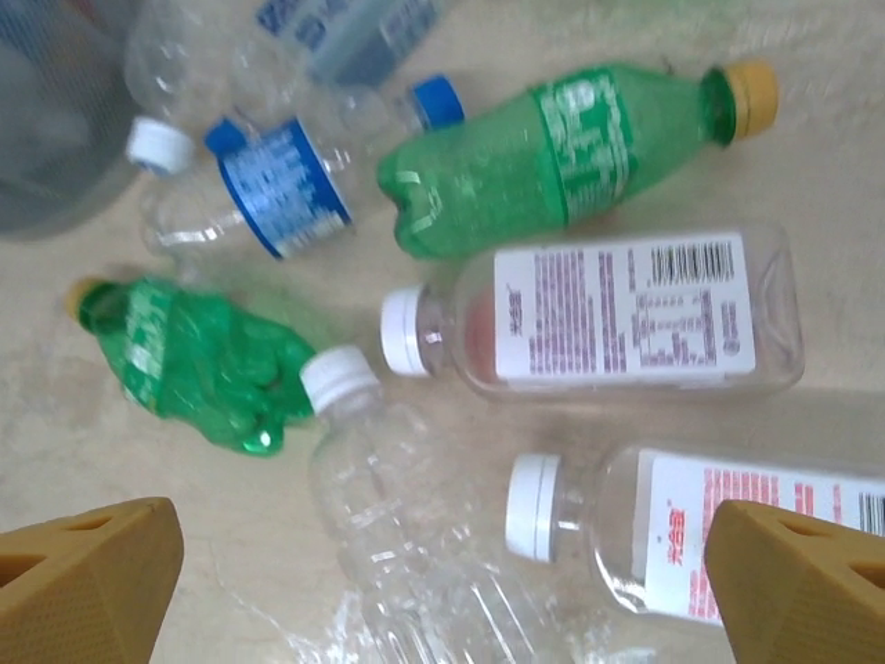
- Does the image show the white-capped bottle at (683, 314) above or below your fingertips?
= Above.
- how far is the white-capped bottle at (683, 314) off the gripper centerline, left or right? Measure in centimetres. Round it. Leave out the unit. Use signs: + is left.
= -9
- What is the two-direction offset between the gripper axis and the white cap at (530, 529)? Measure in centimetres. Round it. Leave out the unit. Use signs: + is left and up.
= (-3, -8)
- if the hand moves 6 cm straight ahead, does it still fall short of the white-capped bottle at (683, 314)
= Yes.
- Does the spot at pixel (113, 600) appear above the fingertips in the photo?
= No.
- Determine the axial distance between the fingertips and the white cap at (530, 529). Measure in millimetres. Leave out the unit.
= 77
